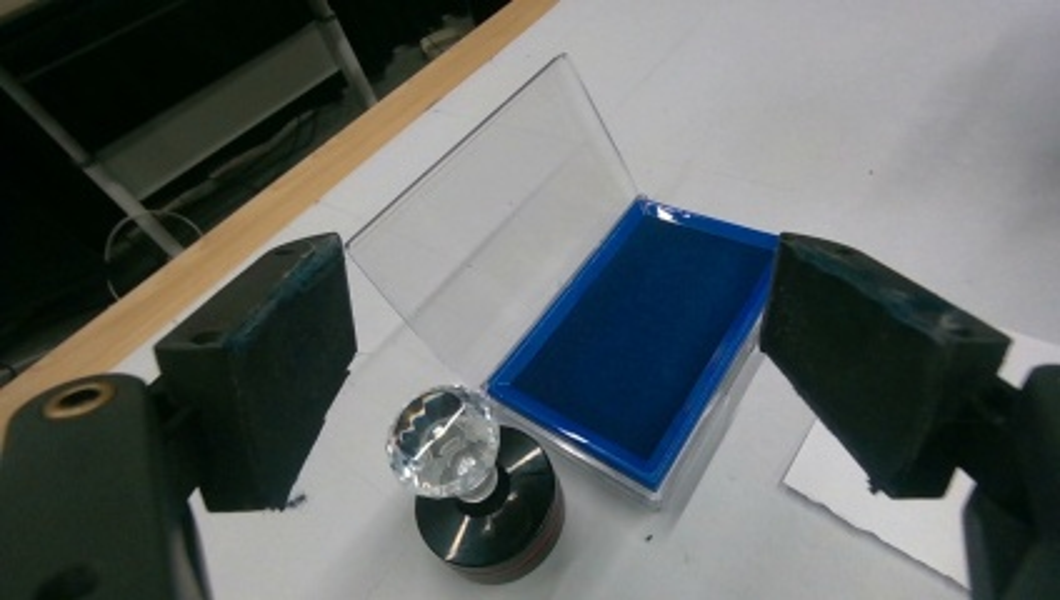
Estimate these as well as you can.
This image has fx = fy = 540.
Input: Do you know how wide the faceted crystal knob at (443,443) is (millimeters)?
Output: roughly 32 millimeters
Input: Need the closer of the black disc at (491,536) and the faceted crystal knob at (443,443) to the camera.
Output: the faceted crystal knob
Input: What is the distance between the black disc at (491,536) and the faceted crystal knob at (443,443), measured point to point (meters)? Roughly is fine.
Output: roughly 0.05 meters
